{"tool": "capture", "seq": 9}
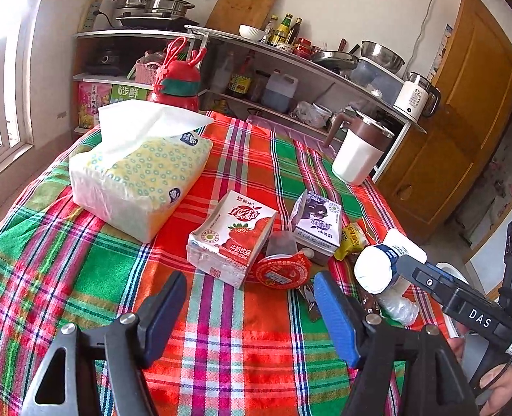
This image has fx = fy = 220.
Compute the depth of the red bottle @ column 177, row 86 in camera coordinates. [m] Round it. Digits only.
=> 0.23
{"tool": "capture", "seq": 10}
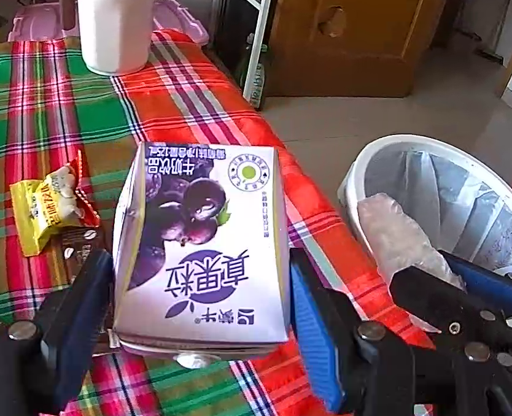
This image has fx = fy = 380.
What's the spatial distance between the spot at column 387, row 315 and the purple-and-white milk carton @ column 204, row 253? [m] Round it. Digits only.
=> 0.17
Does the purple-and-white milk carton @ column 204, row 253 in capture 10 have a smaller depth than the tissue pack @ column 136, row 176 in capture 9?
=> Yep.
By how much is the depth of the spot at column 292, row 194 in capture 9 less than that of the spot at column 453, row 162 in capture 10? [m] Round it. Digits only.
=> 0.09
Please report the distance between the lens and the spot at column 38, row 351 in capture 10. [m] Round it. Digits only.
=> 0.07
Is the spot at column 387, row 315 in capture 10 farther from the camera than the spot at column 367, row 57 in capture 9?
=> Nope.
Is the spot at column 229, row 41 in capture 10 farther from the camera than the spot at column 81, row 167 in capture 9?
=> Yep.
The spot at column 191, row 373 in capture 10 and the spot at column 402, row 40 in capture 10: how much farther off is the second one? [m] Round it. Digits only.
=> 1.21
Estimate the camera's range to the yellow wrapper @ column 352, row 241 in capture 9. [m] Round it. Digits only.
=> 0.24
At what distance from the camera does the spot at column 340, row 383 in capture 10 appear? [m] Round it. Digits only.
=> 0.07
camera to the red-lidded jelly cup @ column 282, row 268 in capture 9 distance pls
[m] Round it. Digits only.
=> 0.16
